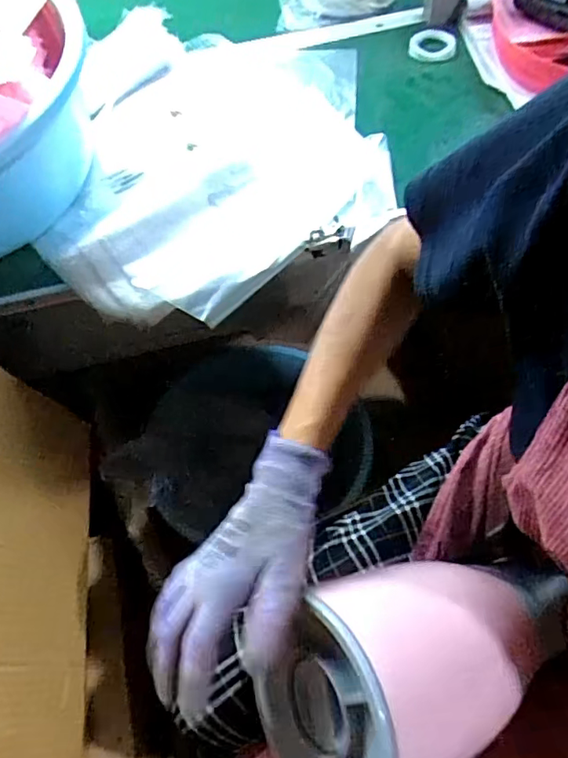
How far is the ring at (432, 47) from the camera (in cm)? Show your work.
Edges: (408, 45), (456, 45)
Real span ≈ 6.4 cm
Span in pixels = 456 - 408 = 48 px
Focal length ≈ 540 px
Depth = focal length · real span / span in pixels = 540 · 6.4 / 48 = 72.0 cm
